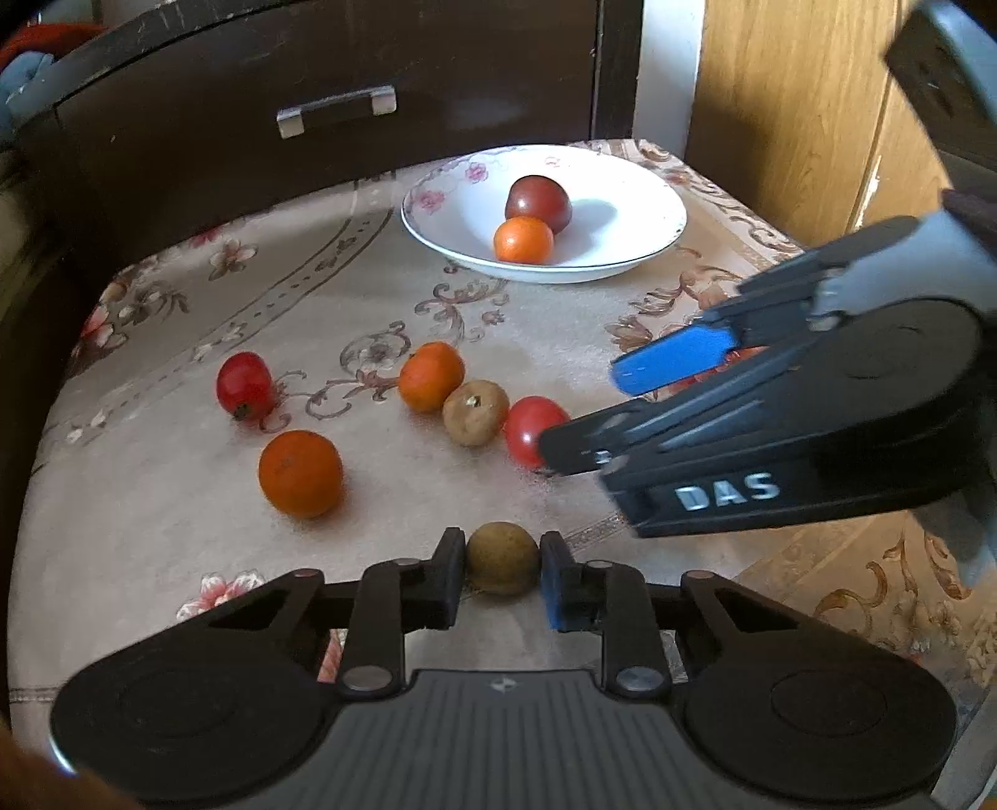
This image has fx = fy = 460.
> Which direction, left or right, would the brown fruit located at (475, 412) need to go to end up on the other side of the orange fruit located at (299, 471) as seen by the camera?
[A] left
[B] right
[A]
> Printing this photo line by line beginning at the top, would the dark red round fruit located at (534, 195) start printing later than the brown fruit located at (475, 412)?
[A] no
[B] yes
[A]
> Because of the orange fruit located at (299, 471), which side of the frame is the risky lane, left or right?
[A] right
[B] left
[B]
